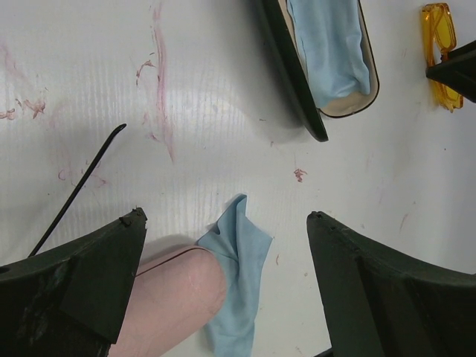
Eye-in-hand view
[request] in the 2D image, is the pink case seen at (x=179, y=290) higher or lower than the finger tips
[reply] lower
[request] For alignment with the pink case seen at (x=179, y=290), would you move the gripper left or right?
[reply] left
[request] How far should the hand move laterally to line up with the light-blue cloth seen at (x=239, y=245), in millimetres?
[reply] right: 6
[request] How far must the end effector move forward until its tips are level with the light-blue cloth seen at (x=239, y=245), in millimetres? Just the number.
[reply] 43
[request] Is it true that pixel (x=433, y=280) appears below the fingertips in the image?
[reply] yes
